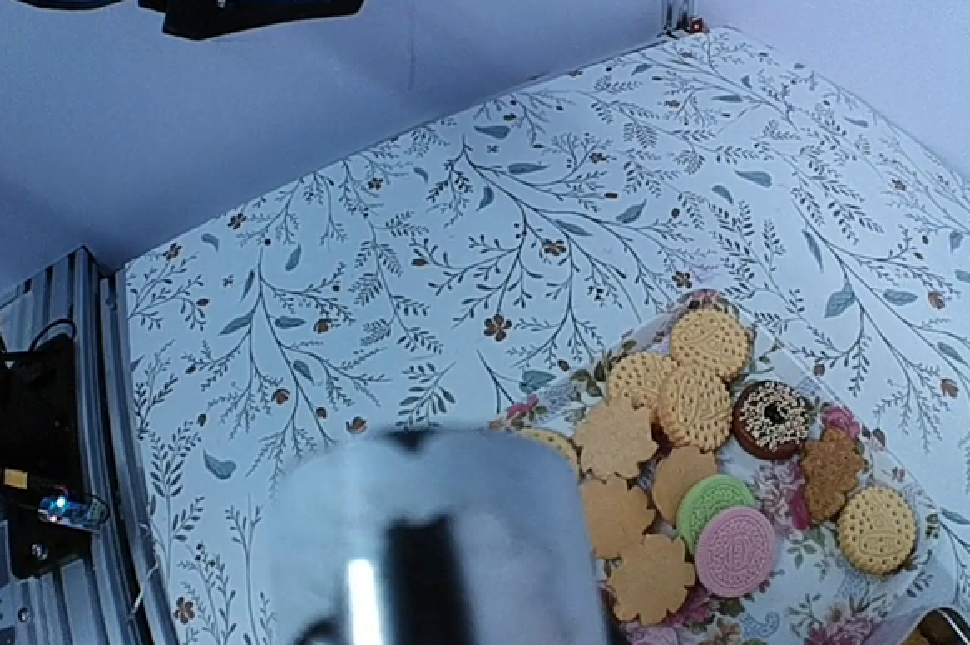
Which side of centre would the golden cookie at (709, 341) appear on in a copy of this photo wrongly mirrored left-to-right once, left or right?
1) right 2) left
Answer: 2
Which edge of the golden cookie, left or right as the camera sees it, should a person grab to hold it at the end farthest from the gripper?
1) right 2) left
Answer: 1
